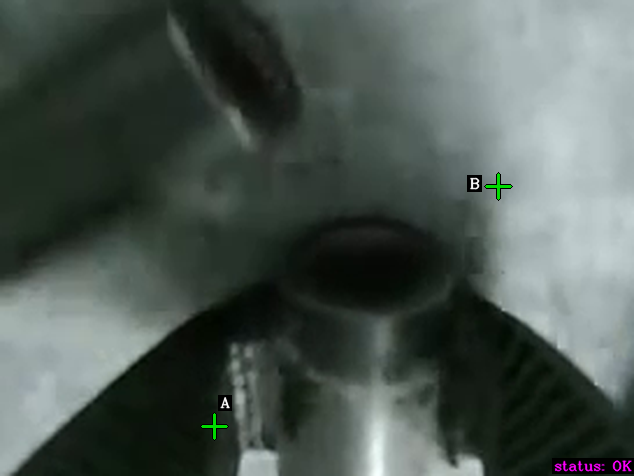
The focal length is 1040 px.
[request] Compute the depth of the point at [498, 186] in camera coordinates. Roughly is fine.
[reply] about 4 inches
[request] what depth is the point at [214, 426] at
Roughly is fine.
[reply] about 4 inches
